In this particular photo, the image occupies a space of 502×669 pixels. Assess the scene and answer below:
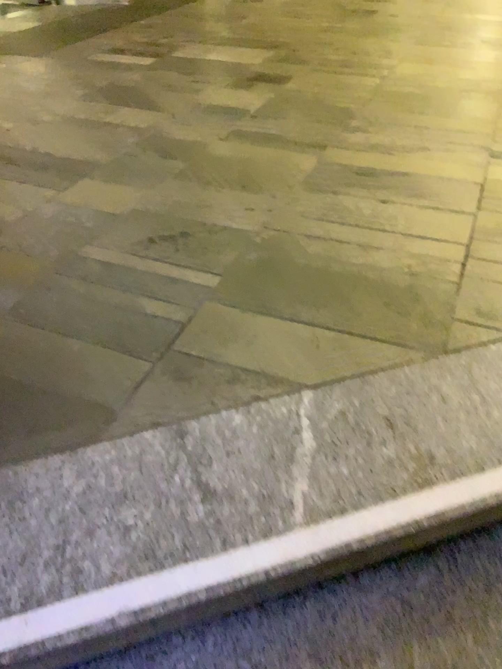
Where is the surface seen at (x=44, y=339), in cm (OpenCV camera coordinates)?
(-50, 3, 135)

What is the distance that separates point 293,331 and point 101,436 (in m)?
0.51

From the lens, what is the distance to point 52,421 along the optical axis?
114cm

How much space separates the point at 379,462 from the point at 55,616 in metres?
0.60

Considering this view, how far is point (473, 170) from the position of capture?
2.11m

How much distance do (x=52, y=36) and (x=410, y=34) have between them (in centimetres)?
259

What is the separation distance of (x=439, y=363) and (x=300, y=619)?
2.02ft

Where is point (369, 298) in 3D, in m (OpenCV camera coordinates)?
(0.31, -0.08, 1.46)

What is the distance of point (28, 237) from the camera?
174cm

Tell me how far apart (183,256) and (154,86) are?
1.80 meters

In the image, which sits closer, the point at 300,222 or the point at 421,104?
the point at 300,222

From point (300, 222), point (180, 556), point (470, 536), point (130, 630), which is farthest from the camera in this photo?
point (300, 222)

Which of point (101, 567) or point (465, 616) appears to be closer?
point (101, 567)

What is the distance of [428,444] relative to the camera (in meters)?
1.08

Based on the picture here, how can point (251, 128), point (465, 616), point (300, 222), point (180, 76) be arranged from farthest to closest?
point (180, 76) > point (251, 128) > point (300, 222) > point (465, 616)

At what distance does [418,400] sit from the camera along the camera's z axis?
1.17 meters

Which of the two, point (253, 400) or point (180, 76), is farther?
point (180, 76)

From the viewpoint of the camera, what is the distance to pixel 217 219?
5.92ft

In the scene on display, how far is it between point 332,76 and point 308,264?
202 centimetres

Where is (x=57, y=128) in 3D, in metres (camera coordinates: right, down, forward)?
(-0.87, -0.90, 2.53)

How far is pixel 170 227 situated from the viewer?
176cm

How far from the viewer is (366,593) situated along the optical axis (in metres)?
1.01

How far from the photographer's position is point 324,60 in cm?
342
